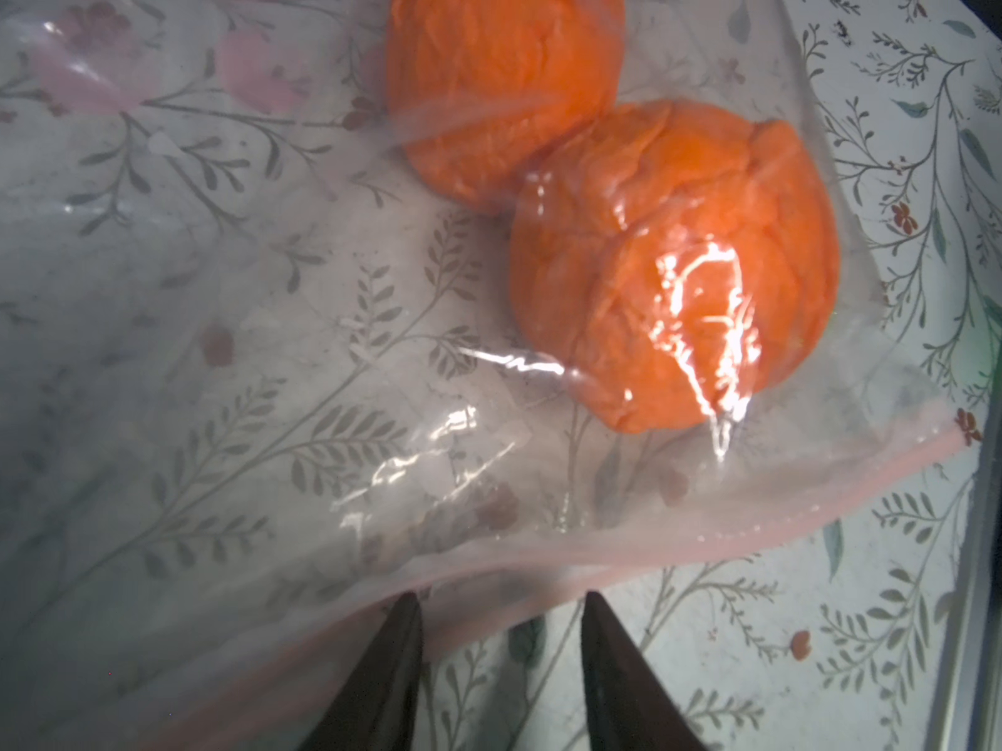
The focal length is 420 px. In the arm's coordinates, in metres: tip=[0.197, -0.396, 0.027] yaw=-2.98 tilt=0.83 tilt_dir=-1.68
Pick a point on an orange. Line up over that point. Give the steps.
Orange: pixel (676, 251)
Where the gripper would land: (486, 605)
Gap right in the picture ≈ 0.029 m
Gap up in the picture ≈ 0.071 m
Picture right, in the arm's axes = (cos(yaw), sin(yaw)) = (cos(-2.98), sin(-2.98)) = (-0.987, -0.161)
Picture up, in the arm's axes = (-sin(yaw), cos(yaw)) = (0.161, -0.987)
Move = gap right × picture right + gap up × picture up = 0.029 × (-0.987, -0.161) + 0.071 × (0.161, -0.987) = (-0.017, -0.075) m
Target = tip + move = (0.197, -0.396) + (-0.017, -0.075) = (0.180, -0.471) m
Length of the move = √((-0.017)² + (-0.075)²) = 0.077 m
Lined up to begin with (within 0.02 m)? 0.077 ≥ 0.02, so no
